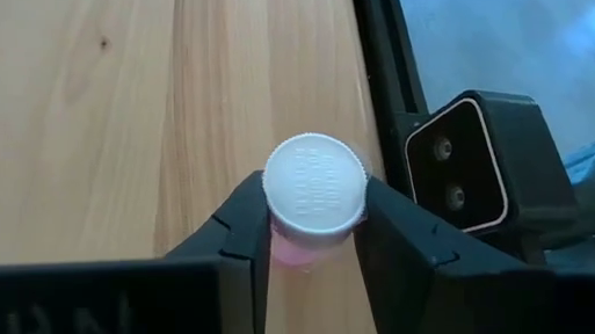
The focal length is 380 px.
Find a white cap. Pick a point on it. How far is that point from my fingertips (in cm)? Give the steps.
Where the fingertips would meet: pixel (315, 195), depth ≈ 11.0 cm
White cap: pixel (314, 178), depth ≈ 9.3 cm
Forward = object depth − fingertip depth = 9.3 − 11.0 = -1.7 cm
Right of the fingertips ≈ -0.2 cm
Down from the fingertips ≈ -0.7 cm
Distance = √(forward² + right² + down²) = √((-1.7)² + (-0.2)² + (-0.7)²) = 1.8 cm
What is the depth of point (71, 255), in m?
0.13
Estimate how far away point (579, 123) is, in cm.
130.5
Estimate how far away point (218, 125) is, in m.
0.17
